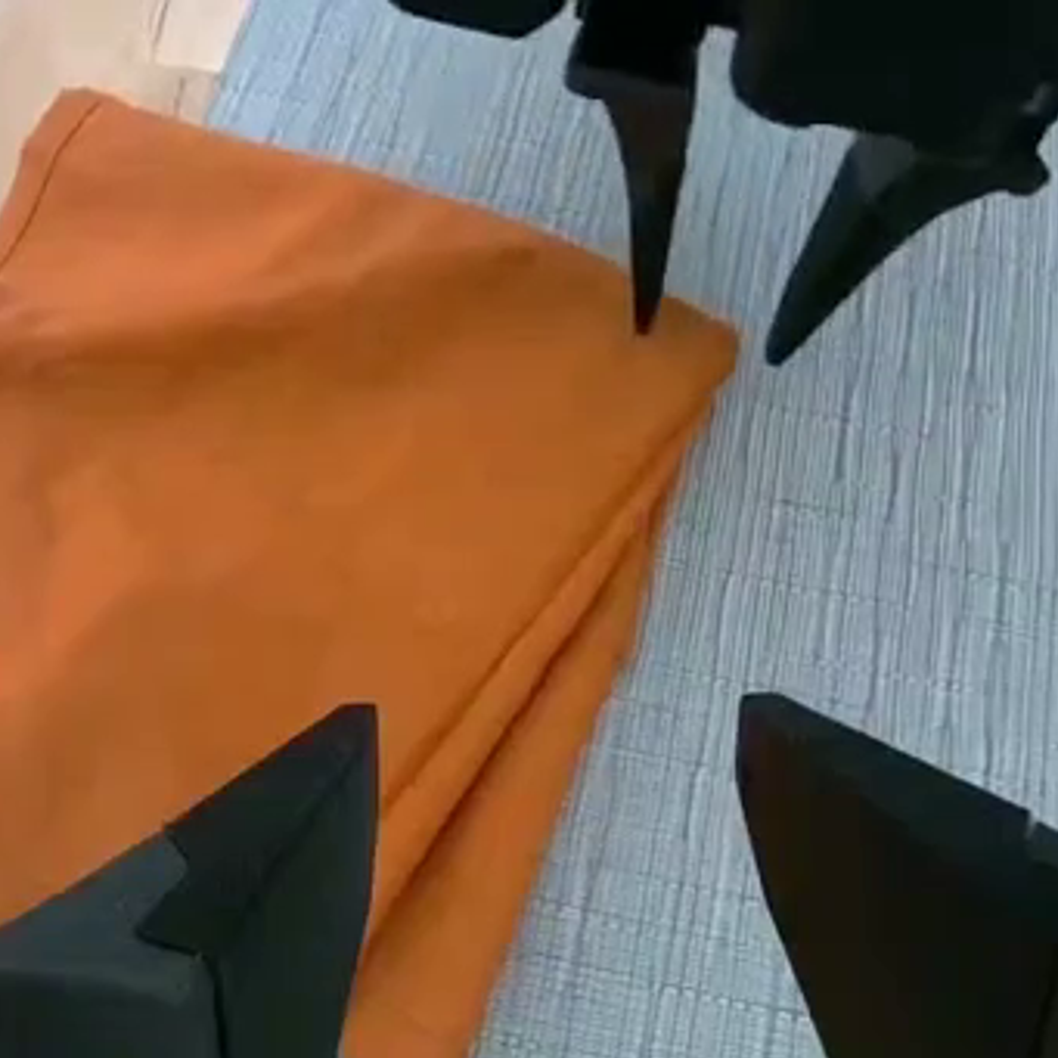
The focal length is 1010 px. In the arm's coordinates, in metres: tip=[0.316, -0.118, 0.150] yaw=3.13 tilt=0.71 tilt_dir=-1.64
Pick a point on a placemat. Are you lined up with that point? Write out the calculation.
Placemat: pixel (836, 497)
Where the gripper would land, going straight down: (485, 858)
Gap right in the image: about 0.105 m
Gap up in the image: about 0.103 m
Image right, in the arm's axes = (cos(yaw), sin(yaw)) = (cos(3.13), sin(3.13)) = (-1.000, 0.012)
Image up, in the arm's axes = (-sin(yaw), cos(yaw)) = (-0.012, -1.000)
Move = gap right * image right + gap up * image up = 0.105 * (-1.000, 0.012) + 0.103 * (-0.012, -1.000) = (-0.106, -0.102) m
New position = tip + move = (0.316, -0.118) + (-0.106, -0.102) = (0.210, -0.220) m
Distance to move = sqrt((-0.106)^2 + (-0.102)^2) = 0.147 m
Lined up (within 0.02 m)? 0.147 >= 0.02, so no
